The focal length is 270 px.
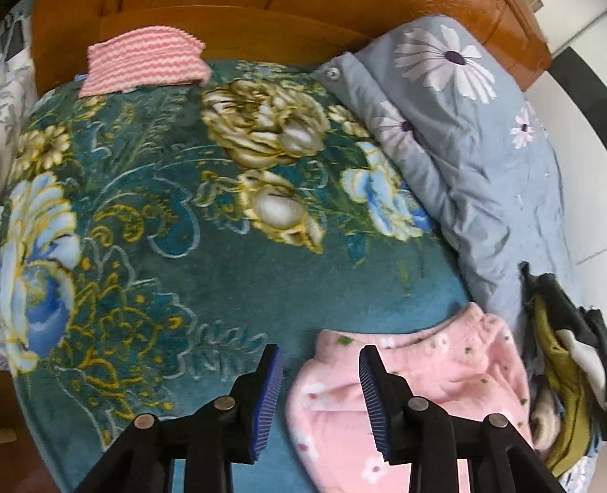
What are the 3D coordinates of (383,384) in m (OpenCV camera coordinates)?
(0.027, 0.047, 0.080)

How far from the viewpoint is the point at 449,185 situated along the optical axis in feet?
1.28

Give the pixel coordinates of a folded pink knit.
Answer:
(144,63)

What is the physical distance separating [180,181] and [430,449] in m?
0.30

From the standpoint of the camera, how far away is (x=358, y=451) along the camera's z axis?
199 mm

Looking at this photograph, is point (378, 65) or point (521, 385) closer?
point (521, 385)

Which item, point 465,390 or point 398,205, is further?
point 398,205

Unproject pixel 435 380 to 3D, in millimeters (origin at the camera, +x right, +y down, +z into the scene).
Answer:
(163, 162, 274)

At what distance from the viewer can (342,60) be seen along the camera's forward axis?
44.0cm

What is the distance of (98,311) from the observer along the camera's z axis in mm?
174

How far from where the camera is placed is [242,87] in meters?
0.37

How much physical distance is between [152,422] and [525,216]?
3.067 feet

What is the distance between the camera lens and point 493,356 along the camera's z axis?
1.008 feet

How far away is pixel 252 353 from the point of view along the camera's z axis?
8.68 inches

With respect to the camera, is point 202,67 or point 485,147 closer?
point 202,67

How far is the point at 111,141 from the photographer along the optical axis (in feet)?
0.79

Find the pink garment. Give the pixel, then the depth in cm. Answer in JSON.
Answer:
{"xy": [450, 378], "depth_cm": 28.2}

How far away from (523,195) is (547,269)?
261 millimetres

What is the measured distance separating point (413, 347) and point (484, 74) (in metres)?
0.53

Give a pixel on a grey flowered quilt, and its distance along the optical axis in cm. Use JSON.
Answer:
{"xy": [468, 144], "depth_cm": 36.9}
